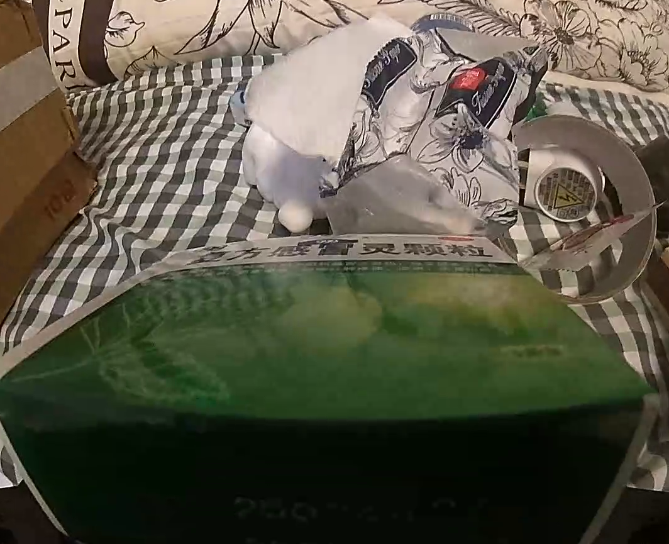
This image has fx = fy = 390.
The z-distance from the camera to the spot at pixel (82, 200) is 20cm.
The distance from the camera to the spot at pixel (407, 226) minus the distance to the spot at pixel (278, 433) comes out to 7cm.
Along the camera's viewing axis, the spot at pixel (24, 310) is 15cm out.
